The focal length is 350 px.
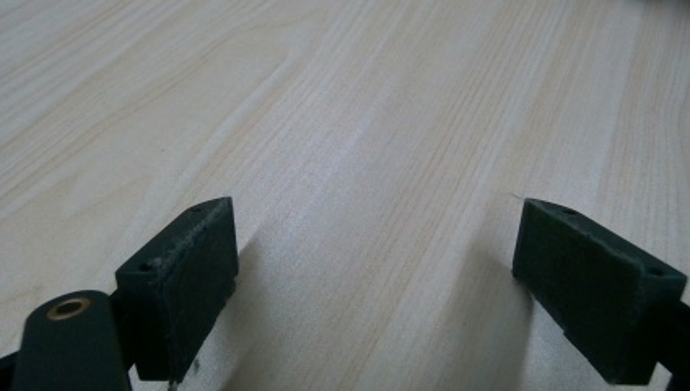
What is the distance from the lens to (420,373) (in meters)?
0.091

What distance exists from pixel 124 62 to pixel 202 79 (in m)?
0.035

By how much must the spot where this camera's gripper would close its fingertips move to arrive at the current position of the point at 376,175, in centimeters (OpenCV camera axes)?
(0.1, -1.4, 0.5)

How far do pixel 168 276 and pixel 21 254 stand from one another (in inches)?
3.11

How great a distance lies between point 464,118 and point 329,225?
65 millimetres

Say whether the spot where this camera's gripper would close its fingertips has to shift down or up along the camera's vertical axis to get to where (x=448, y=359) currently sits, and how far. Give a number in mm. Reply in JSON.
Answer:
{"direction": "down", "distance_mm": 35}

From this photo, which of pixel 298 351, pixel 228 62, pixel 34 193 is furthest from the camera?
pixel 228 62

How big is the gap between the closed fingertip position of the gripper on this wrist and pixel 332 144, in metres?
0.031

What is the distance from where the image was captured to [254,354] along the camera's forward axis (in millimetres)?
93

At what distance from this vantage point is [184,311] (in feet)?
0.214

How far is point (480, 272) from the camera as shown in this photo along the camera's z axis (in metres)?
0.103

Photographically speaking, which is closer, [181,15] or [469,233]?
[469,233]

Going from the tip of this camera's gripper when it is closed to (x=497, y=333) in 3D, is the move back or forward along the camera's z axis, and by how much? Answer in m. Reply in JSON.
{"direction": "back", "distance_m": 0.018}

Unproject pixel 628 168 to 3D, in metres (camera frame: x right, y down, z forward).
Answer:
(0.098, -0.009, 0.121)

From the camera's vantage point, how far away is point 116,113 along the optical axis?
0.130 m

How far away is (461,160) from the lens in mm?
121

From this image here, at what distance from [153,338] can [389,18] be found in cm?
15.0

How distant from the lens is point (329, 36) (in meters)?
0.150

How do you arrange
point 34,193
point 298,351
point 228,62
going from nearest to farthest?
point 298,351 < point 34,193 < point 228,62

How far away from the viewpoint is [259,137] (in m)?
0.125

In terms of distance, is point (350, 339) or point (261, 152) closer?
point (350, 339)

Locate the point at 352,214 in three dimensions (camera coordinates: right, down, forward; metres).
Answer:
(0.002, 0.006, 0.112)

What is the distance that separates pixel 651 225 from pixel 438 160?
2.72 inches

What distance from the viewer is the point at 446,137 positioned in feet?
0.412

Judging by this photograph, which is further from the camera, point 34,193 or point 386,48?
point 386,48

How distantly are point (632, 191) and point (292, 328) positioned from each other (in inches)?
4.63

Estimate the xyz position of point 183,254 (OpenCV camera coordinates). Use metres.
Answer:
(-0.030, 0.011, 0.065)
